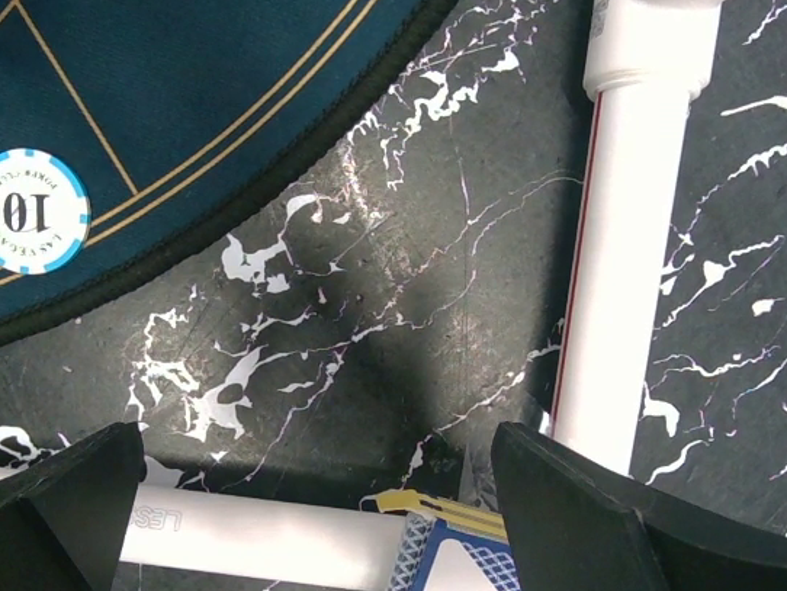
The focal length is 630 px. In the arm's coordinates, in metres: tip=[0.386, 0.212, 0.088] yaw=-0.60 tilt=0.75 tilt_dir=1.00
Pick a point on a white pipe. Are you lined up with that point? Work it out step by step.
White pipe: at (201, 532)
Going straight down, the gripper lands at: (319, 384)
Gap right in the picture ≈ -0.039 m
Gap up in the picture ≈ -0.045 m
Picture right, in the arm's axes = (cos(yaw), sin(yaw)) = (cos(-0.60), sin(-0.60)) = (0.825, -0.565)
Picture up, in the arm's axes = (-sin(yaw), cos(yaw)) = (0.565, 0.825)
Move = gap right × picture right + gap up × picture up = -0.039 × (0.825, -0.565) + (-0.045) × (0.565, 0.825) = (-0.058, -0.015) m
Goal = tip + move = (0.386, 0.212) + (-0.058, -0.015) = (0.328, 0.197) m
Distance to move = √((-0.058)² + (-0.015)²) = 0.060 m
Lined up (within 0.02 m)? 0.060 ≥ 0.02, so no
